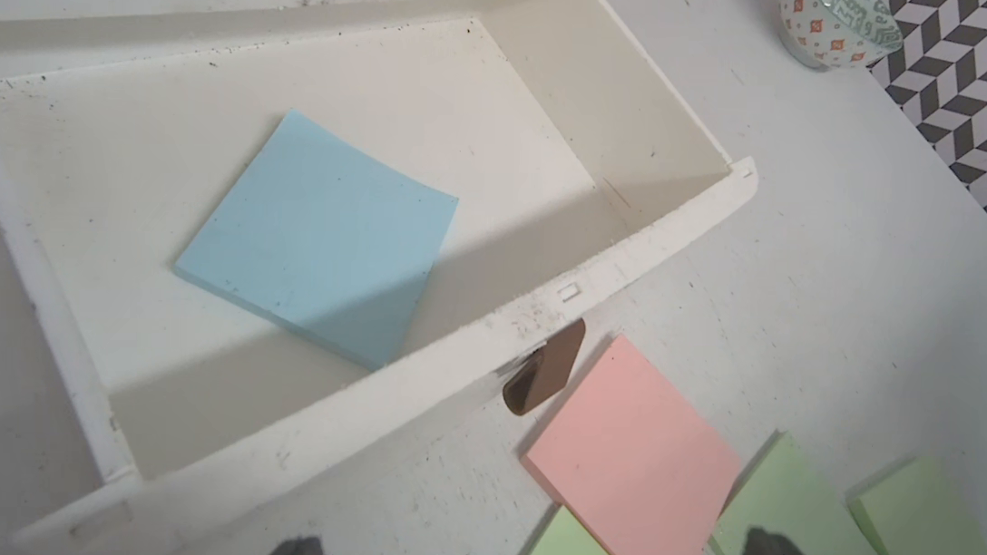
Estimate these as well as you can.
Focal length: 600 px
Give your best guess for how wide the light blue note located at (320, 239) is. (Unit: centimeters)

8.1

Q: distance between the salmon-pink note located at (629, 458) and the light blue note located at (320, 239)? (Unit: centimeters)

15.0

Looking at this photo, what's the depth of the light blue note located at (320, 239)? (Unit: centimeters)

23.6

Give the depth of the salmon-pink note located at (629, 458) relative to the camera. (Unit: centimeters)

25.3

